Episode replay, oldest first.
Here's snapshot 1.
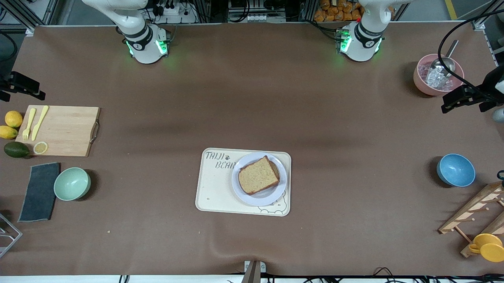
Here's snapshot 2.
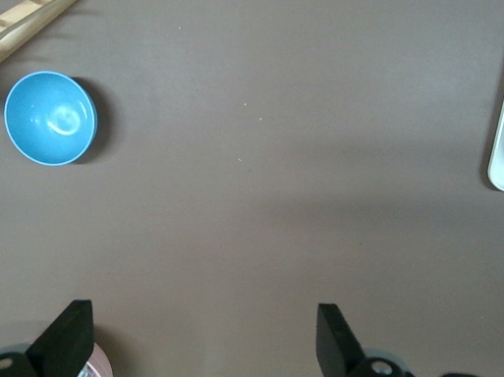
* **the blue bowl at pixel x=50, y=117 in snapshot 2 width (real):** 13.3 cm
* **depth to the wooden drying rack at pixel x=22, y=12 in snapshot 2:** 52.6 cm
